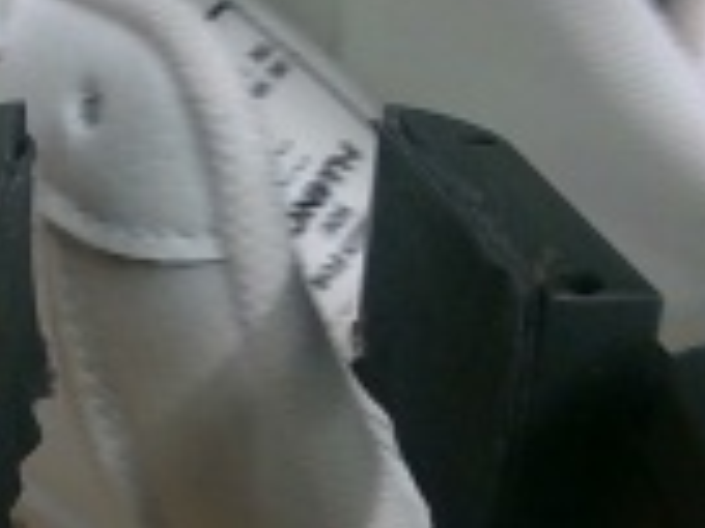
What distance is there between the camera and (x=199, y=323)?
0.396 feet

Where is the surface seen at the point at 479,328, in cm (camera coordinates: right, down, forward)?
(0.9, 0.4, 8.5)

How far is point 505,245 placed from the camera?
84 mm

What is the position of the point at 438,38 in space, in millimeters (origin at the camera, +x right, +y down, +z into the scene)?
(11, -30, 152)

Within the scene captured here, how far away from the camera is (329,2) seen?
0.518ft

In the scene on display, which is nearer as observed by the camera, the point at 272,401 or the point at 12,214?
the point at 12,214

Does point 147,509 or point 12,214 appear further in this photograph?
point 147,509

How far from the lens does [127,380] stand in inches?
4.87

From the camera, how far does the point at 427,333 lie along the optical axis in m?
0.094

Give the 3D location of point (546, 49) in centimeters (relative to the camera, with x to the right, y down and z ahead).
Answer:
(2.3, -2.7, 14.4)

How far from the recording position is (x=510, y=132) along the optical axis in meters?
0.152

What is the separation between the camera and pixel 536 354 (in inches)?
3.14

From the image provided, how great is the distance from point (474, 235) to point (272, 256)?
0.070ft

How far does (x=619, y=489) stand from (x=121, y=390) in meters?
0.059

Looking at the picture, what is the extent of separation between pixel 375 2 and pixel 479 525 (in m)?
0.087

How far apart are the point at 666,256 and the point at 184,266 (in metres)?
0.068

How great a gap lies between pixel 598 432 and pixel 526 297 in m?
0.011

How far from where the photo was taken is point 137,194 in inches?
4.60

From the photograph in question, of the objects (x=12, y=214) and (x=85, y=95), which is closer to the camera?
(x=12, y=214)

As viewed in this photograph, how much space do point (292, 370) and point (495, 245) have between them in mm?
32

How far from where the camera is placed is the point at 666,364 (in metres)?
0.080
